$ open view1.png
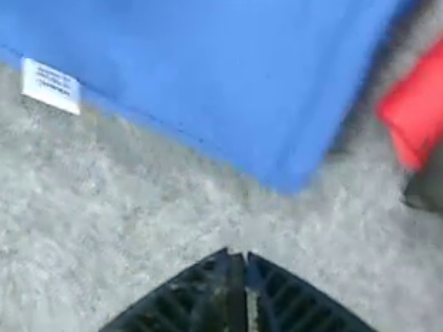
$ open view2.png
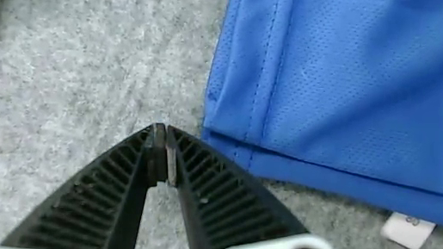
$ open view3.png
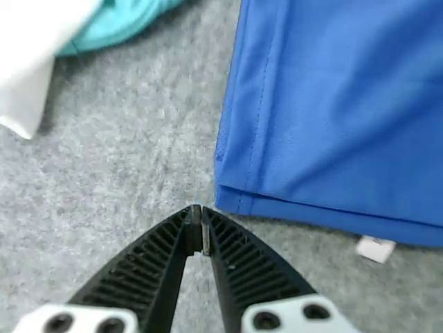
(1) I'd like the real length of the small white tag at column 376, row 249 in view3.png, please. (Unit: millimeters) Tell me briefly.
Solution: Around 16 mm long.
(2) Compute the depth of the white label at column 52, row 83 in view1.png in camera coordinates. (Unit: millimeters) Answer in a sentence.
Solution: It's 202 mm away.
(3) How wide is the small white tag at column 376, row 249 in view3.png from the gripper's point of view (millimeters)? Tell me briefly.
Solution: Best guess: 10 mm.
